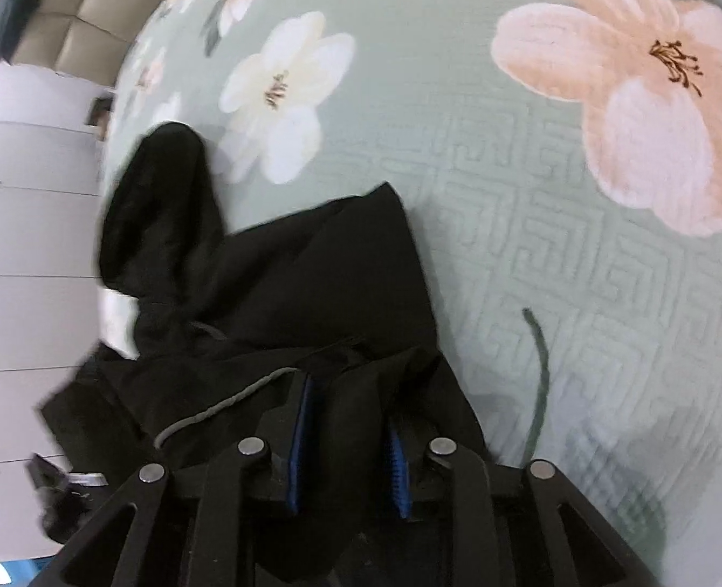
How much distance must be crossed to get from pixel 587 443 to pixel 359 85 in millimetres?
264

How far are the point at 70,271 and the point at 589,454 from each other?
189.3 centimetres

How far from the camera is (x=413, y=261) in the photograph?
0.550 feet

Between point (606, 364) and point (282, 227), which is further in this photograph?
point (282, 227)

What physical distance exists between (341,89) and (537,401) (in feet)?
0.795

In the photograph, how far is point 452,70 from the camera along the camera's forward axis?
167 mm

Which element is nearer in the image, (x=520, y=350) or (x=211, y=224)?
(x=520, y=350)

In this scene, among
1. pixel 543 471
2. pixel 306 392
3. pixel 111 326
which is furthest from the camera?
pixel 111 326

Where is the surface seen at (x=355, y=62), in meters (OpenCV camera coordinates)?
(-0.002, -0.177, 0.211)

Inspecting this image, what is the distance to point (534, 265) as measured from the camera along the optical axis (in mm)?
147

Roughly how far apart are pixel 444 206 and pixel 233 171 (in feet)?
0.721

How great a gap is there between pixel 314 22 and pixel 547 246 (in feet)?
0.960

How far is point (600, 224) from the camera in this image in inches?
4.96

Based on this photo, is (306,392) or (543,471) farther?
(306,392)

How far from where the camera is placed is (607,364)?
123 millimetres

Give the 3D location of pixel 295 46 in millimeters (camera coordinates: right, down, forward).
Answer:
(-60, -243, 255)

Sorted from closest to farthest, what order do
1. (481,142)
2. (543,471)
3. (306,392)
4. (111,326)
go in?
(543,471), (306,392), (481,142), (111,326)

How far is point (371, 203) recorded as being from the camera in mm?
173

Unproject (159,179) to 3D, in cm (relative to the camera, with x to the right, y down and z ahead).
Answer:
(-21.6, -12.5, 29.9)

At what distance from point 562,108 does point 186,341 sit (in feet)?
1.101

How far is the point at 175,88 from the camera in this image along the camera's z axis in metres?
0.451

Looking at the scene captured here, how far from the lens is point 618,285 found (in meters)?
0.121

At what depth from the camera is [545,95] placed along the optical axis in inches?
5.35
